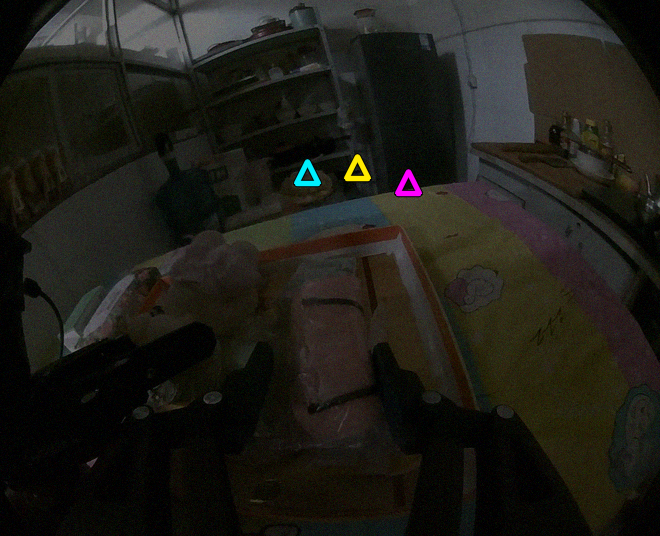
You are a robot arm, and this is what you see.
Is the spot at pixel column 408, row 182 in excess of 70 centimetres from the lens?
yep
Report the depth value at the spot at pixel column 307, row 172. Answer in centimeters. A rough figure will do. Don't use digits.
one hundred sixteen centimetres
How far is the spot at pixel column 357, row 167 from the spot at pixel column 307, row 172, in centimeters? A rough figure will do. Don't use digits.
eighty-eight centimetres
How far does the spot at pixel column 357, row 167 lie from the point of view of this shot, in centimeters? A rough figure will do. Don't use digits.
one hundred eighty-eight centimetres
